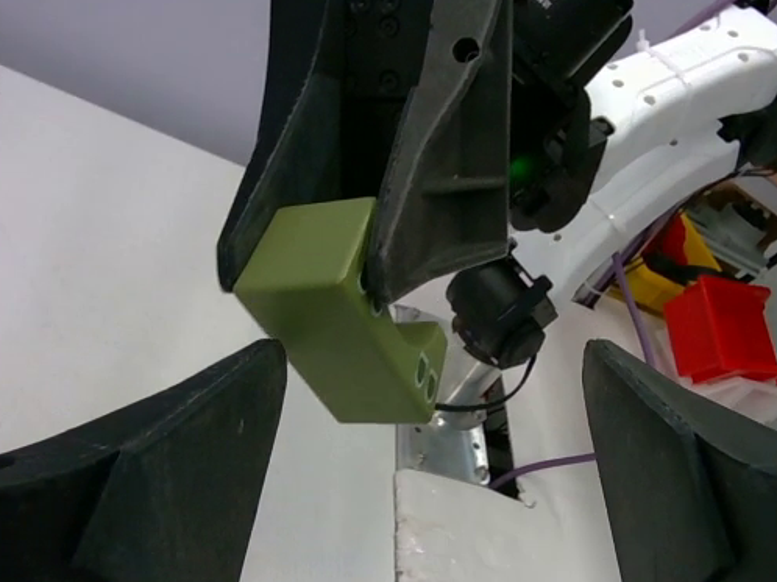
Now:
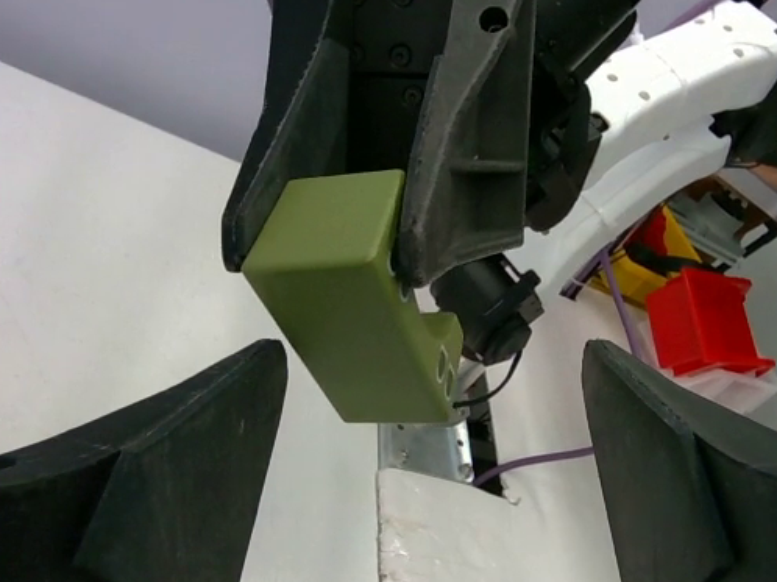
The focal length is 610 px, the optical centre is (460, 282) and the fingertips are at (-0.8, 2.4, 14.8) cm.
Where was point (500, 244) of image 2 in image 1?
[482, 256]
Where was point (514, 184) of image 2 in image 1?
[496, 199]
